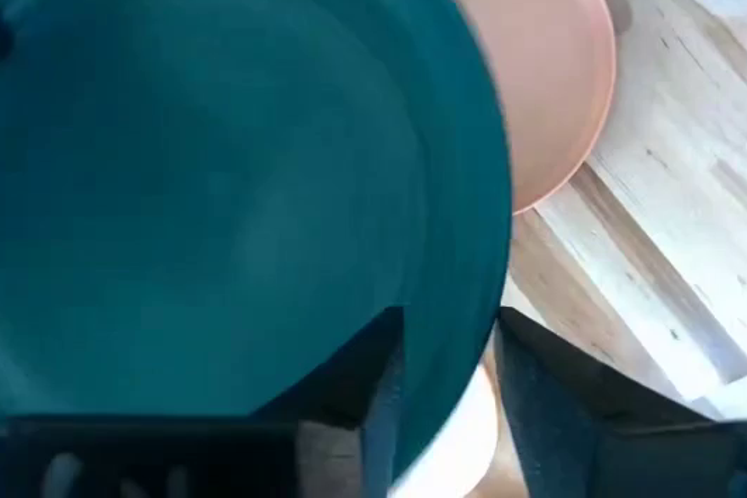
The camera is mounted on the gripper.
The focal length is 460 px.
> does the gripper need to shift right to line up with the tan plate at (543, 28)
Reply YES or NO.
YES
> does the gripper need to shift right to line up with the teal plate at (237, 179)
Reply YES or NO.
NO
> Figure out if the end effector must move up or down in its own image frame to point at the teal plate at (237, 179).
Move the hand up.
